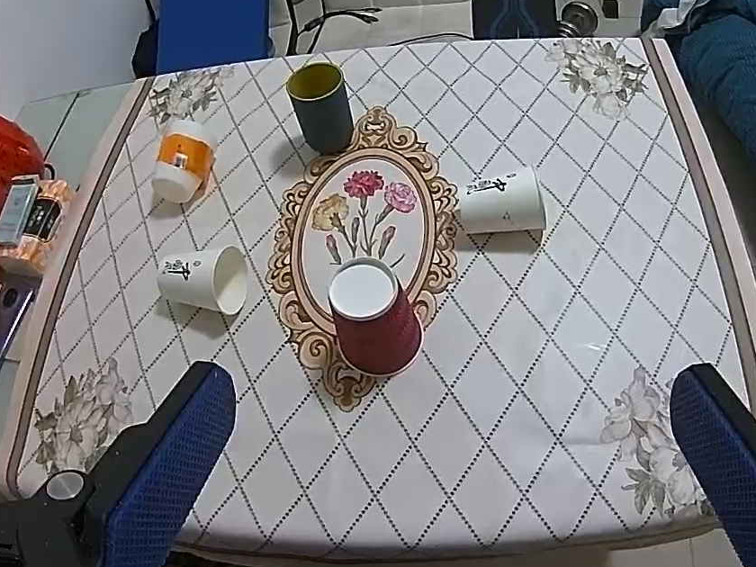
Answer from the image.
[request] What gripper opening do I need for the dark green cup at (x=317, y=89)? Measure in centimetres.
[reply] 6.9 cm
[request] Please identify which of the dark green cup at (x=317, y=89) and the red paper cup at (x=376, y=325) is nearest the camera.
[reply] the red paper cup
[request] i wonder if the red paper cup at (x=376, y=325) is wider than 4.3 cm
[reply] yes
[request] Can u tell how long the dark green cup at (x=317, y=89) is
Measure in centimetres.
[reply] 12.2 cm
[request] Tell me how far it is between the small white cup at (x=207, y=276) and the red paper cup at (x=376, y=325). Measure in centimetres.
[reply] 20.3 cm
